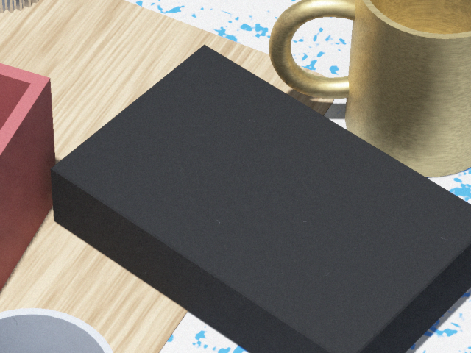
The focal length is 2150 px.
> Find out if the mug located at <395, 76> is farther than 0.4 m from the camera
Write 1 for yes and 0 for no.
1
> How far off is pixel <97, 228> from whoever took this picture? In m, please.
0.925
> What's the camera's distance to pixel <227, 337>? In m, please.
0.907
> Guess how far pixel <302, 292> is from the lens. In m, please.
0.878
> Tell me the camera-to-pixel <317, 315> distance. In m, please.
0.870
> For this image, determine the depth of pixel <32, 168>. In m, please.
0.915
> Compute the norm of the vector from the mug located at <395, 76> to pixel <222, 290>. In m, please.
0.126
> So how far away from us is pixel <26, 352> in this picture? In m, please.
0.821
